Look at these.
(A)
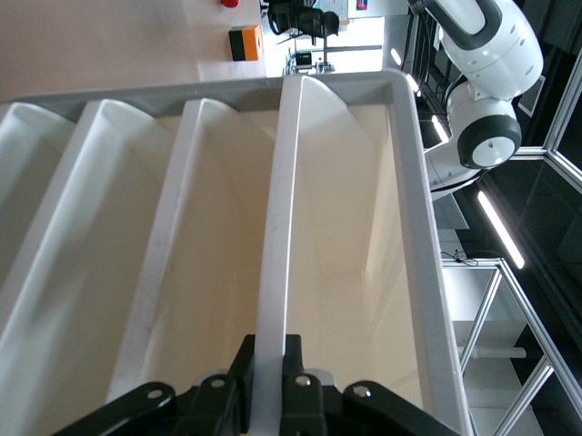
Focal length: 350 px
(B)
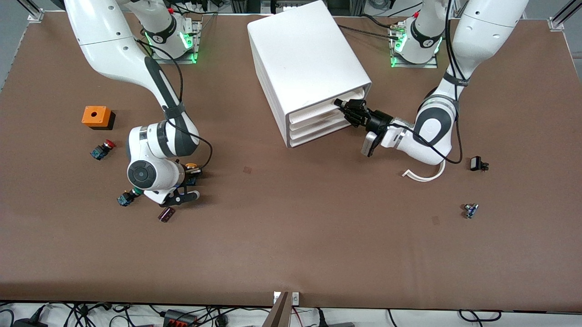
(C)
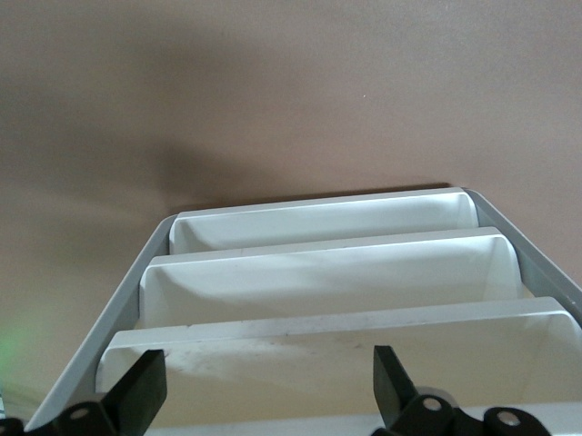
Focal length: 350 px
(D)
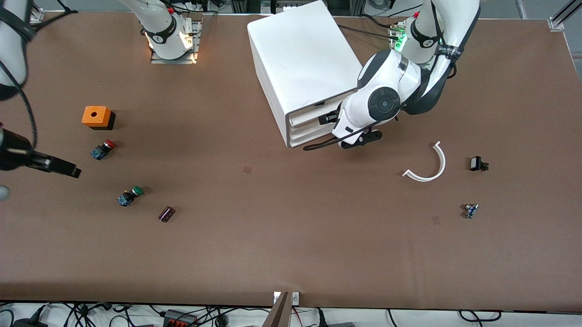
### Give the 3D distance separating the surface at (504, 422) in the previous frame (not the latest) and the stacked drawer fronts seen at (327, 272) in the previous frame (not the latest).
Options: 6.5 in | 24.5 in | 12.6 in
6.5 in

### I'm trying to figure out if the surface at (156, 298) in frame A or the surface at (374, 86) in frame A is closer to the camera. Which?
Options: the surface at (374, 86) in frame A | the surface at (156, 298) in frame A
the surface at (156, 298) in frame A

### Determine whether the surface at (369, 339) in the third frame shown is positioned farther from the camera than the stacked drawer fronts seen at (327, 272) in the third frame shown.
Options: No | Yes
No

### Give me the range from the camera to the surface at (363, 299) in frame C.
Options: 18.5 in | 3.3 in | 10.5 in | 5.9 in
10.5 in

